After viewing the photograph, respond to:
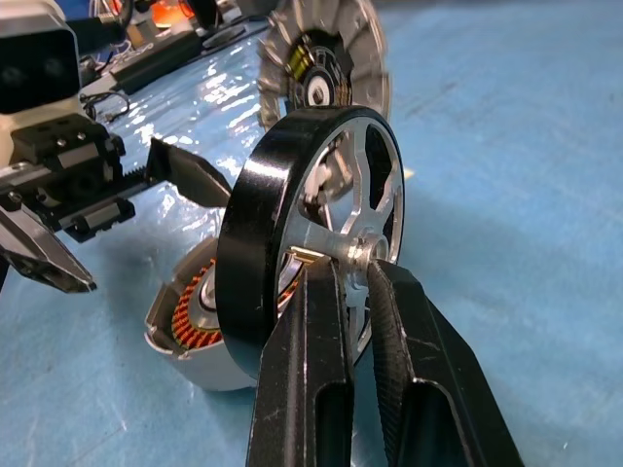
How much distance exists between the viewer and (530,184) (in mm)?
183

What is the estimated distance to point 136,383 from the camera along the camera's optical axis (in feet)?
0.614

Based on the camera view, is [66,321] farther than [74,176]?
Yes

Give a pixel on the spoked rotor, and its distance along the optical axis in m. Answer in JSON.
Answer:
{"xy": [312, 239], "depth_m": 0.106}

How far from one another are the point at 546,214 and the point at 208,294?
0.151 metres

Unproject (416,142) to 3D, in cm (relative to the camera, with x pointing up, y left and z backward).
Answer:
(5.8, -7.0, -24.5)

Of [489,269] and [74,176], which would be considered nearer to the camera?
[489,269]

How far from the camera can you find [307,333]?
68 mm

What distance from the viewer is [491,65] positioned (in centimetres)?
28.0

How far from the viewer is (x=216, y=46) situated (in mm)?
807

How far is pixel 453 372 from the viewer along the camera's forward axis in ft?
0.204

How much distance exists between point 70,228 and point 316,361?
184mm

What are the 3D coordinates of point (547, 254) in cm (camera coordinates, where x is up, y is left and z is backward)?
(-0.8, -9.7, -15.3)

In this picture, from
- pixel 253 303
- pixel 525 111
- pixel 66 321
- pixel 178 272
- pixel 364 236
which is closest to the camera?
pixel 253 303

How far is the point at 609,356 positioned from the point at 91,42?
259 mm

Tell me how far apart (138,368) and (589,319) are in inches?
7.71

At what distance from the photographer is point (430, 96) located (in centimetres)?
28.0

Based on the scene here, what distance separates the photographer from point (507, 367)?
0.421ft
